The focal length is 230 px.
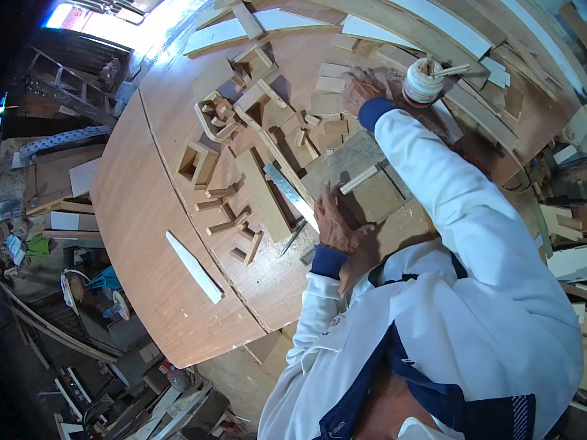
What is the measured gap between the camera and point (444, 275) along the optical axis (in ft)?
1.154

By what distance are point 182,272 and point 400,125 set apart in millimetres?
792

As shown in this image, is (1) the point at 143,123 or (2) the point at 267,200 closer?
(2) the point at 267,200

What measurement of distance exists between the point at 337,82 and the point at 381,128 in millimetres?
246

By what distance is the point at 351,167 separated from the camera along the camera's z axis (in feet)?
1.524

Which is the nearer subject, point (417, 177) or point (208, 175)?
point (417, 177)

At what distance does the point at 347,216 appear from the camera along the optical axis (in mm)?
466

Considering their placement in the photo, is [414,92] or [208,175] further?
[208,175]

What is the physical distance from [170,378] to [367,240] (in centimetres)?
268.7

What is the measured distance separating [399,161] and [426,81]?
182mm

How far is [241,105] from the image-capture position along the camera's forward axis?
0.512m

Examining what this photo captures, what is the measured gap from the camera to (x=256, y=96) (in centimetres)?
49.5

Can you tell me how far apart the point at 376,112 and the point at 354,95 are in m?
0.053

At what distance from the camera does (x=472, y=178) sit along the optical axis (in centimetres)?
22.3

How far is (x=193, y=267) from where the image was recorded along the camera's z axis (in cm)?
71.1

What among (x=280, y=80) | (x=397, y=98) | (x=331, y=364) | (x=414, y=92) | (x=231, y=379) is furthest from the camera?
(x=231, y=379)

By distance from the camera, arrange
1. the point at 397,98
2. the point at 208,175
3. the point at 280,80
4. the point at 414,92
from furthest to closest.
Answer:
1. the point at 208,175
2. the point at 280,80
3. the point at 397,98
4. the point at 414,92

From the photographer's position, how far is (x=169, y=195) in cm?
71.7

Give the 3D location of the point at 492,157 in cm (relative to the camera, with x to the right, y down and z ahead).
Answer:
(47.0, -16.1, 37.1)

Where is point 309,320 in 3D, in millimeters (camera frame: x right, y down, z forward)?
(27, 189, 397)

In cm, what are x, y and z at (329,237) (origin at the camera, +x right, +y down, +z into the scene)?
(6.9, 3.3, 43.4)

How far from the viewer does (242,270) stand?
641mm

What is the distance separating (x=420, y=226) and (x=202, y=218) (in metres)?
0.620
